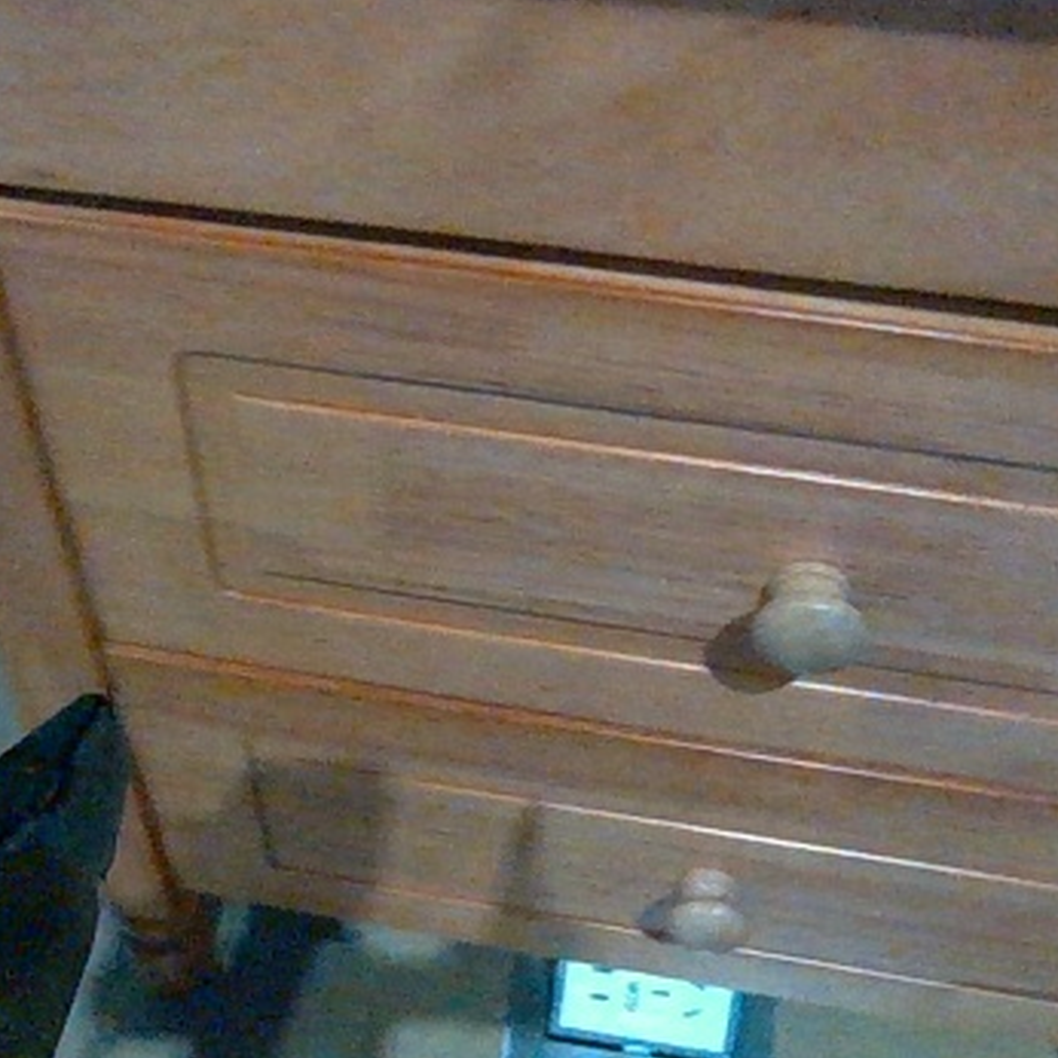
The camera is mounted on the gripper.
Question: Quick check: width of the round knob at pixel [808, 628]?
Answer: Approximately 2.2 cm.

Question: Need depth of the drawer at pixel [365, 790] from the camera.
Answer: Its depth is about 37.1 cm.

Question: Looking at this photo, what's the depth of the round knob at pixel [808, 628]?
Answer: Maybe 26.0 cm.

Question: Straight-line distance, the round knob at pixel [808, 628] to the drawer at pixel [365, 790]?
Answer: My estimate is 16.5 cm.

